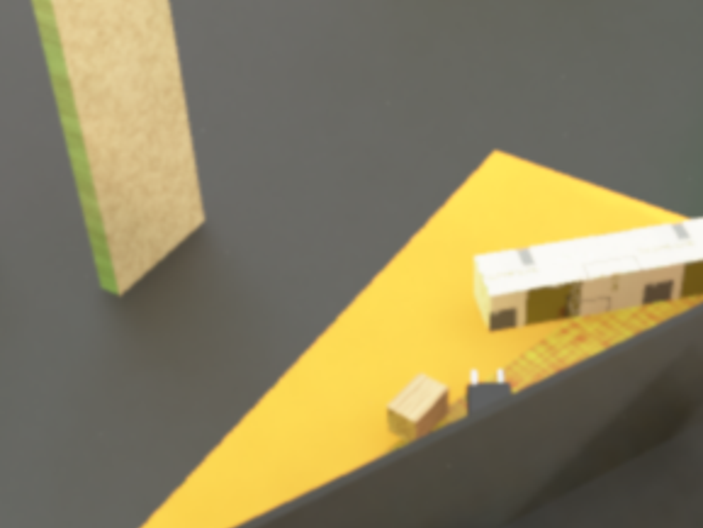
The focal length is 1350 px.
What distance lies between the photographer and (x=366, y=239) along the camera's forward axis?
2294 millimetres

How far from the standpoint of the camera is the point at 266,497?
0.905m

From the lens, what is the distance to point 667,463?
903 mm

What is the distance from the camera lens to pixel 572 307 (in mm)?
1009

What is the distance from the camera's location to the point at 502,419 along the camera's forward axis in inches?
31.44
